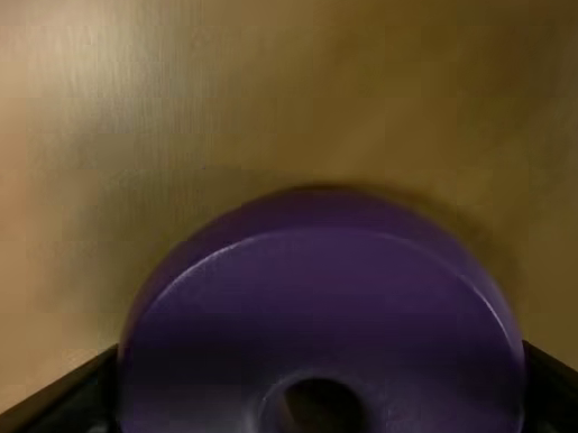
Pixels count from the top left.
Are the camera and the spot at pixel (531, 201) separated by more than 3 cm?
yes
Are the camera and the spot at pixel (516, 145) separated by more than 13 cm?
no
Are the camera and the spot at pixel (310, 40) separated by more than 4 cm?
yes
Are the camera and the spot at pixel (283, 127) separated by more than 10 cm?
no
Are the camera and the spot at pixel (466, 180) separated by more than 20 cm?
no
